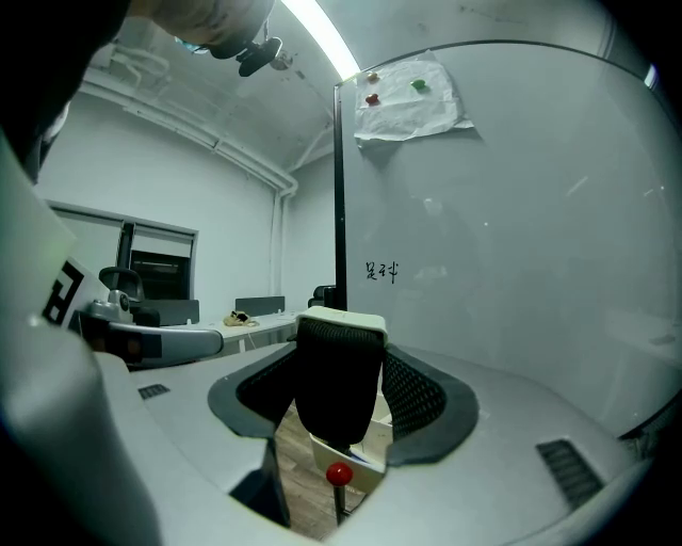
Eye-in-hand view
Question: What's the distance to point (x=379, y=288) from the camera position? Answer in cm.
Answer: 22.6 centimetres.

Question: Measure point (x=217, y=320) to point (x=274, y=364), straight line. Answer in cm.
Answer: 211.6 centimetres.

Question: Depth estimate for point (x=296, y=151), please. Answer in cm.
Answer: 242.6 centimetres.

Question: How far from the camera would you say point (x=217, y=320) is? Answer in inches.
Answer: 61.1 inches.

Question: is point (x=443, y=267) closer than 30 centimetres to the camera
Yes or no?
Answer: Yes.

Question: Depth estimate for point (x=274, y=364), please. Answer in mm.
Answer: 67 millimetres.

